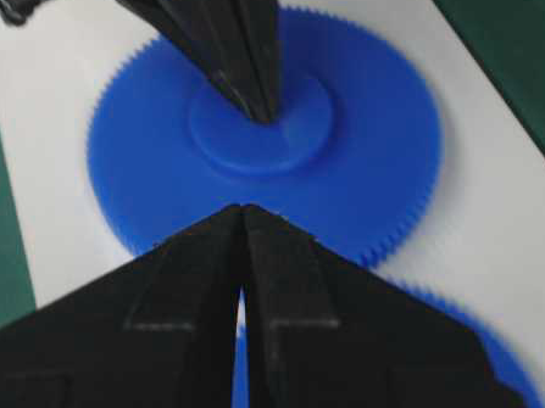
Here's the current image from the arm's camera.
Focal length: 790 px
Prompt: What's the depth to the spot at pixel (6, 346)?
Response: About 3 in.

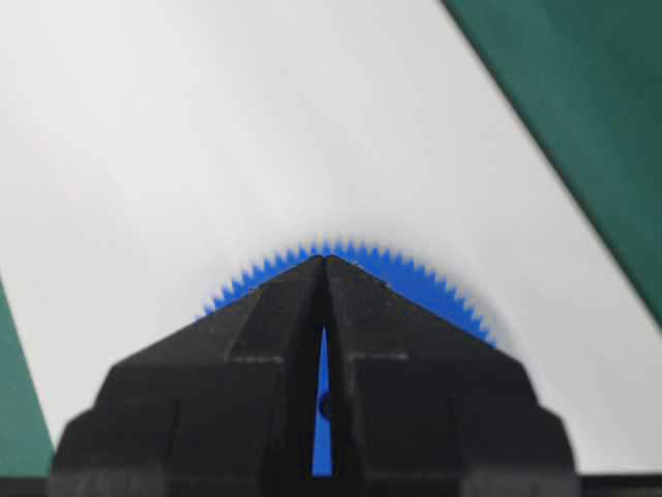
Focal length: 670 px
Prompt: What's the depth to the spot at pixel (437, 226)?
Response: About 11 in.

